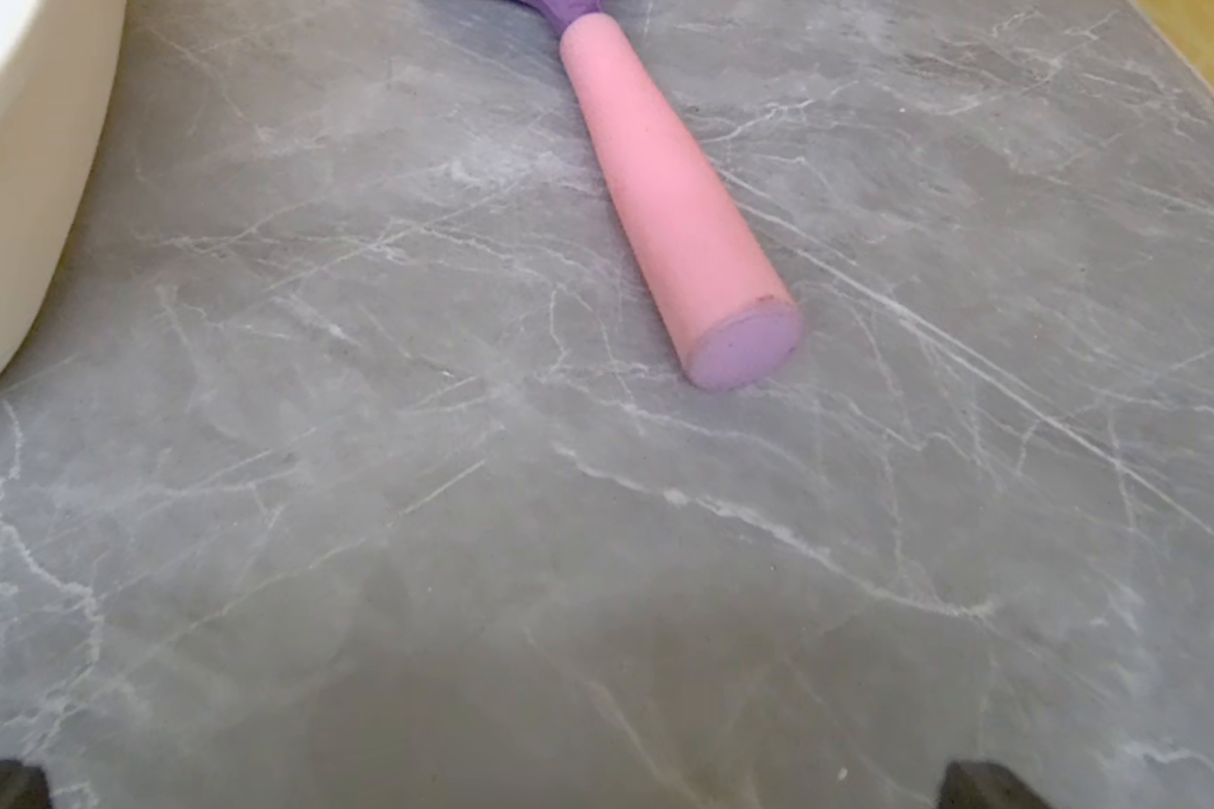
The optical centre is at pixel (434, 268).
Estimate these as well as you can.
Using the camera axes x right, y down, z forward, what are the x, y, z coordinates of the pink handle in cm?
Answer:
[5.2, 0.6, 19.1]
